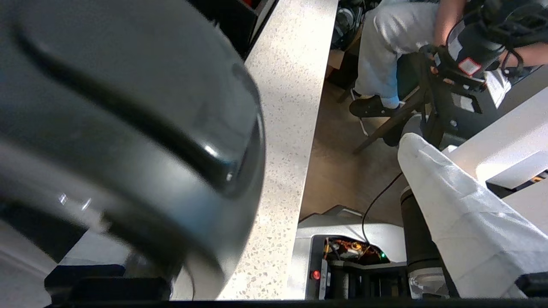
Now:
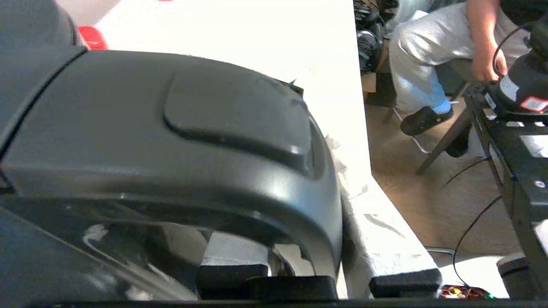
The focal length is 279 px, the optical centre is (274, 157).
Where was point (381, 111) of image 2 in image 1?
[338, 91]
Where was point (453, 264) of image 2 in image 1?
[361, 224]
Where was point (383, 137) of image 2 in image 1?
[333, 114]
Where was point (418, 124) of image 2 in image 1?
[366, 109]
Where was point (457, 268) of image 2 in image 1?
[365, 228]
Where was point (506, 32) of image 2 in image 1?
hidden
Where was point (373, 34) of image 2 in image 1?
[353, 14]
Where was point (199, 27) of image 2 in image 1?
out of view
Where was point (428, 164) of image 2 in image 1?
[365, 145]
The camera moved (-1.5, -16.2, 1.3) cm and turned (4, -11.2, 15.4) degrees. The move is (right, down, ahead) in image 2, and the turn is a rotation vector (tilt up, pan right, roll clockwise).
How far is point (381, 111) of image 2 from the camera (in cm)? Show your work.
In image 1: (338, 91)
Lens distortion: small
With the camera's turn undone = (338, 91) rotated by (-4, 11.2, -15.4) degrees = (378, 85)
Shift in y = 85 - 111 = -26 px
Pixels from centre = 85 - 157 = -72 px
Depth = (focal length * move down - pixels from centre * move ahead) / shift = (279 * (-16.2) - (-72) * 1.3) / (-26) = (-4519.8 - (-93.6)) / (-26) = -4426.2 / (-26) = 170.2 cm
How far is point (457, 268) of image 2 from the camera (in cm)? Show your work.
In image 1: (365, 228)
Lens distortion: small
With the camera's turn undone = (365, 228) rotated by (-4, 11.2, -15.4) degrees = (453, 219)
Shift in y = 219 - 268 = -49 px
Pixels from centre = 219 - 157 = 62 px
Depth = (focal length * move down - pixels from centre * move ahead) / shift = (279 * (-16.2) - 62 * 1.3) / (-49) = (-4519.8 - 80.6) / (-49) = -4600.4 / (-49) = 93.9 cm
